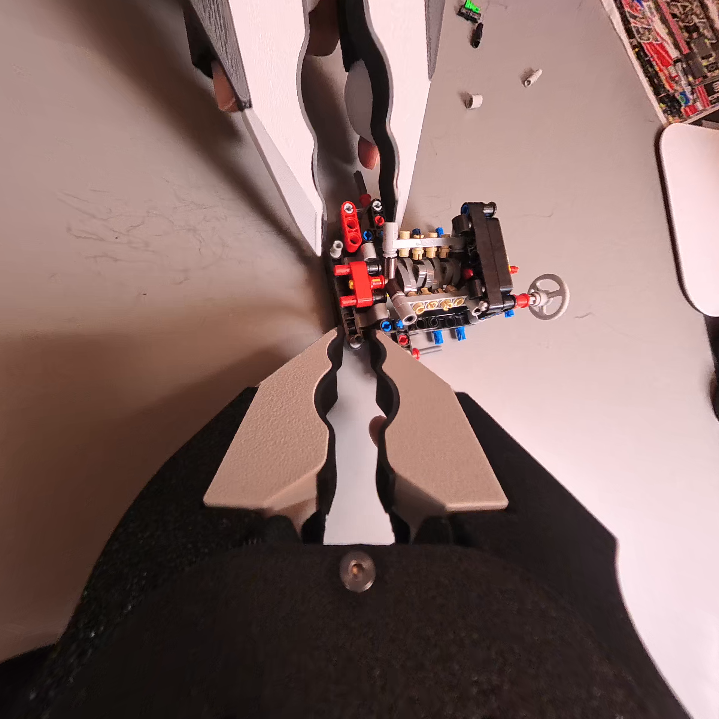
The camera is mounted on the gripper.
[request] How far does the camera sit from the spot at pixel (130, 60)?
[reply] Approximately 0.161 m.
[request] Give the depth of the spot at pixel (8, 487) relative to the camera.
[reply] I'd say 0.130 m.
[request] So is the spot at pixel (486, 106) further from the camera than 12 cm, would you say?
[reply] yep
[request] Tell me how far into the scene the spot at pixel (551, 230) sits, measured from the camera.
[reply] Roughly 0.218 m.
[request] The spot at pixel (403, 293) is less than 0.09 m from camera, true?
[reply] nope
